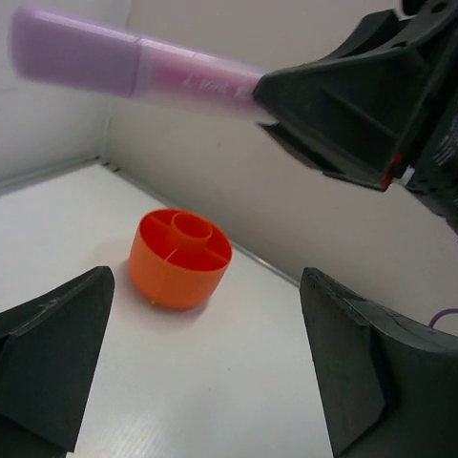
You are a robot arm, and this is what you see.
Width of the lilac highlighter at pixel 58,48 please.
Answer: Best guess: 2.2cm.
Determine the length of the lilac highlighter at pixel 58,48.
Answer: About 9.2cm, I think.
